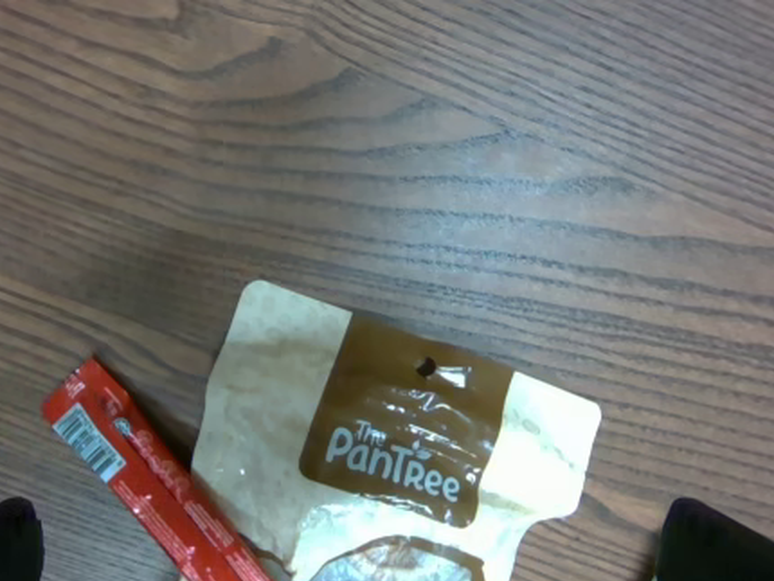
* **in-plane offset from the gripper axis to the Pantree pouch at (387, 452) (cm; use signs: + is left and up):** [-1.8, -6.7]
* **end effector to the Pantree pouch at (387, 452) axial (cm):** 10.6
